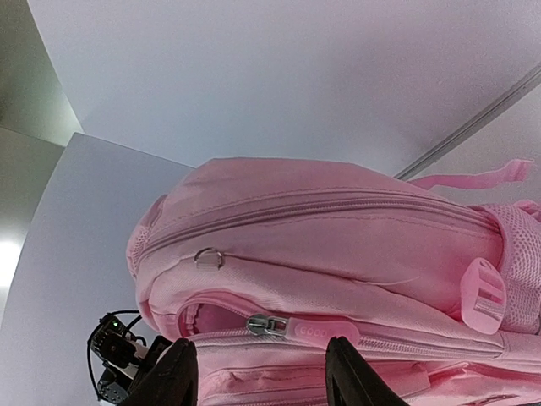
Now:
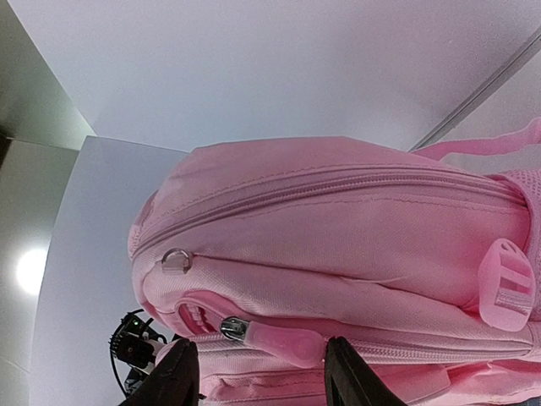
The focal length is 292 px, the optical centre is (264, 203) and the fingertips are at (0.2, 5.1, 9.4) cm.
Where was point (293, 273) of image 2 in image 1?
[314, 275]
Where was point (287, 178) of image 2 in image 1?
[305, 194]
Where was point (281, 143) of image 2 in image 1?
[299, 163]
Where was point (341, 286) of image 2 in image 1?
[352, 287]
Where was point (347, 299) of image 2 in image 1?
[357, 299]
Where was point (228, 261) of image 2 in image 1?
[256, 262]
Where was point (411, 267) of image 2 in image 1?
[407, 275]
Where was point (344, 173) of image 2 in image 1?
[354, 195]
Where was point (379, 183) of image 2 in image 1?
[384, 206]
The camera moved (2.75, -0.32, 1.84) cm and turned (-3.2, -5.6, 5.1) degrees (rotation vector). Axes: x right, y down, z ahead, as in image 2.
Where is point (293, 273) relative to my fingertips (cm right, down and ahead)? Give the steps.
In image 1: (314, 275)
Lens distortion: small
With the camera's turn undone = (314, 275) rotated by (3.2, 5.6, -5.1) degrees = (349, 253)
Parallax in x = 349 - 293 = 56 px
Pixels from centre = 349 - 264 = 85 px
Depth = (focal length · move right - pixels from centre · move ahead) / parallax = (292 · 2.75 - 85 · 1.84) / 56 = (803 - 156.4) / 56 = 646.6 / 56 = 11.5 cm
Right of the camera = (x - centre x) · depth / focal length = (293 - 264) · 11.5 / 292 = 1.1 cm
Down from the camera = (y - centre y) · depth / focal length = (273 - 203) · 11.5 / 292 = 2.8 cm
From the fingertips = (right, down, depth) - fingertips = (1.1, 2.8, 11.5) - (0.2, 5.1, 9.4) = (0.9, -2.3, 2.1) cm
Between the fingers? no
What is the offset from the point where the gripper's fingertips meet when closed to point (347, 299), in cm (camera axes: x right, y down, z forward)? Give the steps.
In image 1: (357, 299)
Lens distortion: too large to triangulate
Depth ≈ 9.9 cm
Right of the camera ≈ 3.0 cm
Down from the camera ≈ 3.5 cm
From the fingertips = (right, down, depth) - fingertips = (3.0, 3.5, 9.9) - (0.2, 5.1, 9.4) = (2.8, -1.6, 0.5) cm
Between the fingers? maybe
